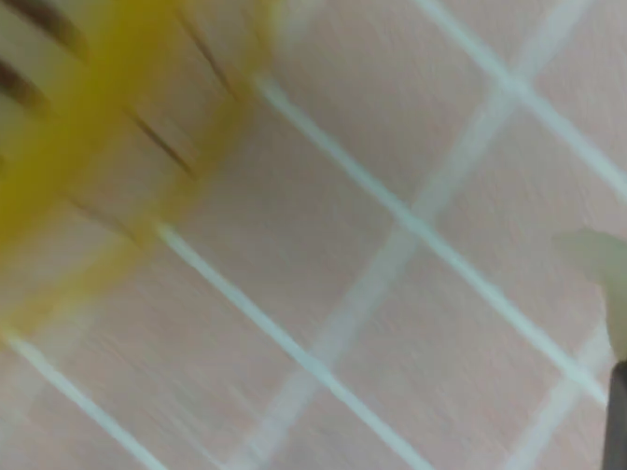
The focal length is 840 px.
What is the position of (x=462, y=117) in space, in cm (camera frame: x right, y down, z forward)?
(3.4, -2.7, 19.1)

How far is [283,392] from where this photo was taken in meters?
0.194

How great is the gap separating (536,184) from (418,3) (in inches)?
1.95

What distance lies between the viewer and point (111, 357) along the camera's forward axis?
0.642 ft

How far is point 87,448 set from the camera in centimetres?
19.6

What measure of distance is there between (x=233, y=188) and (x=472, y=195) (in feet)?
0.179

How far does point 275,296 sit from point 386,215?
1.22 inches

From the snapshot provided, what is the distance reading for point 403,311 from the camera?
0.193 m

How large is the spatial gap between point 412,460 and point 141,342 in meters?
0.067

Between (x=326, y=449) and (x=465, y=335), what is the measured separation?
4.1cm

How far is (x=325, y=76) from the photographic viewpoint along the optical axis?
0.193 m

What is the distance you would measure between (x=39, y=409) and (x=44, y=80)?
7.4cm

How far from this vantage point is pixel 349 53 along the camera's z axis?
192 millimetres

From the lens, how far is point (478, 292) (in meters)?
0.192

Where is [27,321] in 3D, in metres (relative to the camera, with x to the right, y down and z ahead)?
(-0.063, 0.019, 0.196)

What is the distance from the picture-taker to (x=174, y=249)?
195mm

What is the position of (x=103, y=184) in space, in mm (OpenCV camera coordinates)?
(-44, -11, 183)

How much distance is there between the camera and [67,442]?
0.196 meters
